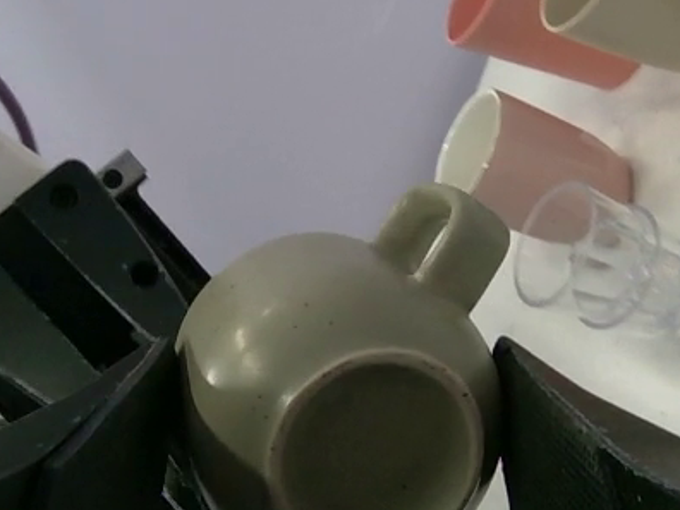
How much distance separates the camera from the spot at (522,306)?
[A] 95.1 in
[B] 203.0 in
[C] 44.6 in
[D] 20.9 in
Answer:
D
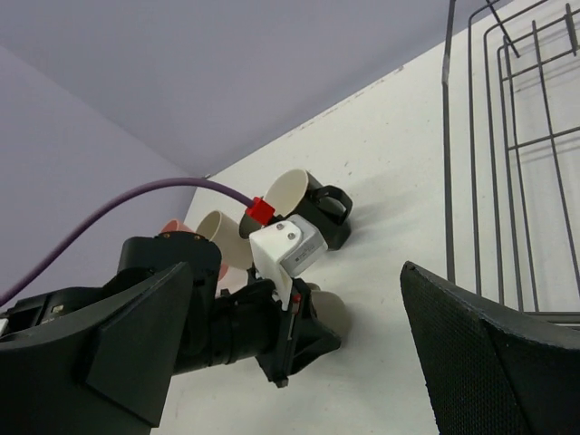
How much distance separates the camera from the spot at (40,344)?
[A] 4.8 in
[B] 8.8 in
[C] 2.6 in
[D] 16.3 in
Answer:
C
